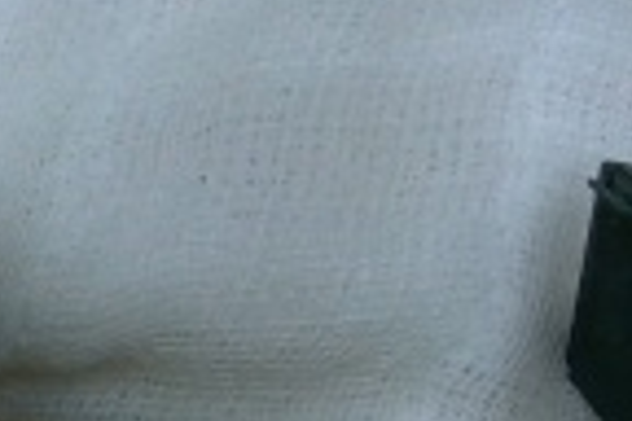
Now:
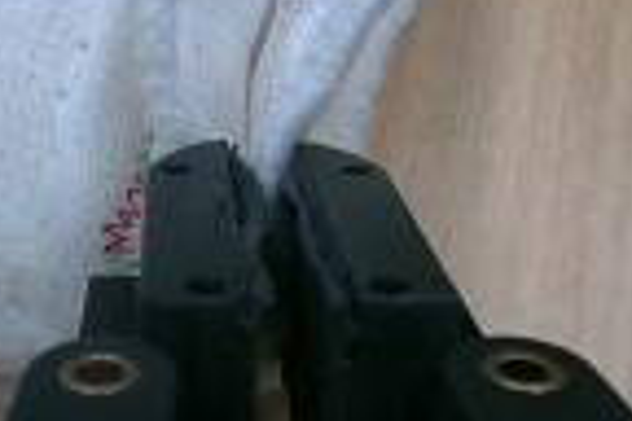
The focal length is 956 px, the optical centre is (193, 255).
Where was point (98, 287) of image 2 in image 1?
on the gripper
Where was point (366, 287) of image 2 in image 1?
on the gripper
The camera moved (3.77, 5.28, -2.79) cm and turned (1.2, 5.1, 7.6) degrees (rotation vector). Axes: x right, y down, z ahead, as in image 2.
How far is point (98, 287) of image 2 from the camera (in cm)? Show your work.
In image 1: it moves with the camera, so can't triangulate
Depth ≈ 8.8 cm
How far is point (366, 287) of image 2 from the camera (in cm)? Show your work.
In image 1: it moves with the camera, so can't triangulate
Depth ≈ 7.7 cm
